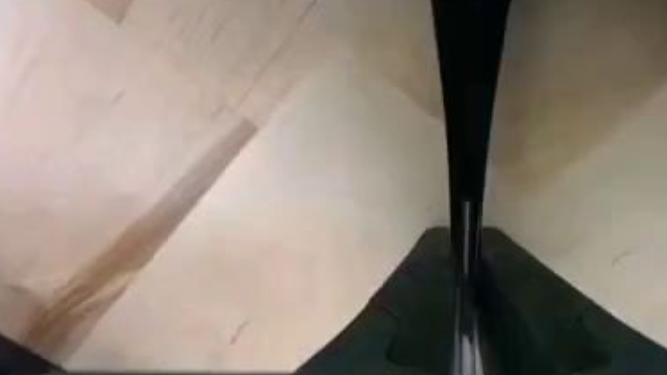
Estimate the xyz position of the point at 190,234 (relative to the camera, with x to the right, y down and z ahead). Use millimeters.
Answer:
(-27, 9, 117)

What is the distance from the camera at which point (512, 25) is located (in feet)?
0.284

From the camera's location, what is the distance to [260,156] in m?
0.106

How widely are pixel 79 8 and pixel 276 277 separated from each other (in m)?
0.060

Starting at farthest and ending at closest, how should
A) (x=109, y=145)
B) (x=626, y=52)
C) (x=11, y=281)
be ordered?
(x=11, y=281)
(x=109, y=145)
(x=626, y=52)

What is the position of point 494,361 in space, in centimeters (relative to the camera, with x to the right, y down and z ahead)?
(2.4, 2.6, 8.5)

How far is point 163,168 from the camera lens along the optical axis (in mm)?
110

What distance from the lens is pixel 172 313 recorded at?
12.9 centimetres

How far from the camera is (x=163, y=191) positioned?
4.44 inches

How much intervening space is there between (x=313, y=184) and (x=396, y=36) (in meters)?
0.032

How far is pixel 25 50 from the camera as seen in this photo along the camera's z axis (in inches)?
4.01

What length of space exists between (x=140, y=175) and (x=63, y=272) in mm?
32

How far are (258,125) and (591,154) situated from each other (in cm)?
5.8

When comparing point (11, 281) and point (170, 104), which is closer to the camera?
point (170, 104)

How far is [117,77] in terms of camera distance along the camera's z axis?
0.102 meters

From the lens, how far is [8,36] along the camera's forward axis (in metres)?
0.101

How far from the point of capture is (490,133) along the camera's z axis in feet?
0.316

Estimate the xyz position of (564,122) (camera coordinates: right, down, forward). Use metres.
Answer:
(0.039, -0.011, 0.094)

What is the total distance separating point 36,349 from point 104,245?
0.123ft

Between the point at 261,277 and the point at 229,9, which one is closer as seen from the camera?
the point at 229,9

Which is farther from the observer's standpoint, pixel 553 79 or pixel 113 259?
pixel 113 259

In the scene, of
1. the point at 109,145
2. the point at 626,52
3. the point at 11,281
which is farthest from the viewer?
the point at 11,281
